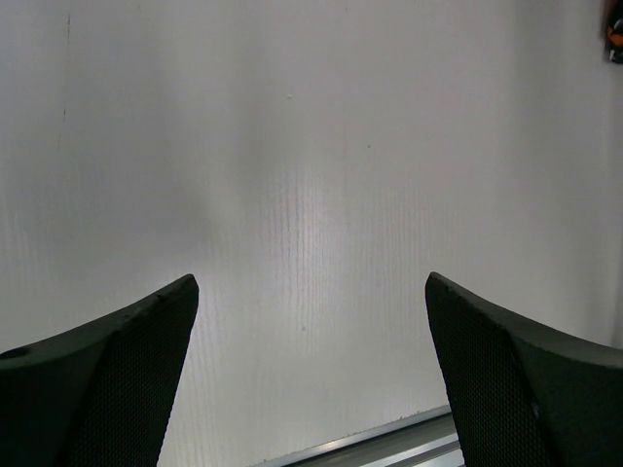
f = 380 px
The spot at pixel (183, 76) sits 223 mm from the camera.
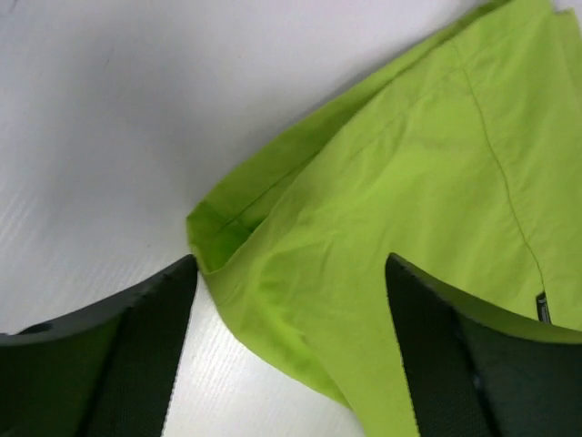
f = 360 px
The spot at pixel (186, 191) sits 180 mm from the camera.
